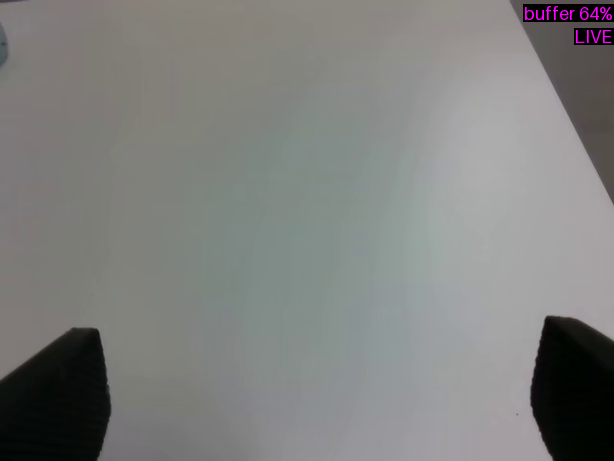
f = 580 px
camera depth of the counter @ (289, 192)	45.4 cm.
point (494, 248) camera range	42.9 cm.
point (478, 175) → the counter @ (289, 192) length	15.4 cm.
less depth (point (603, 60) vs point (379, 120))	Point (379, 120).
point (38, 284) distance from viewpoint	40.1 cm.
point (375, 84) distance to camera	52.8 cm.
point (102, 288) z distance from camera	40.1 cm.
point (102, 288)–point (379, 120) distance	26.5 cm.
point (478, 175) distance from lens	46.9 cm.
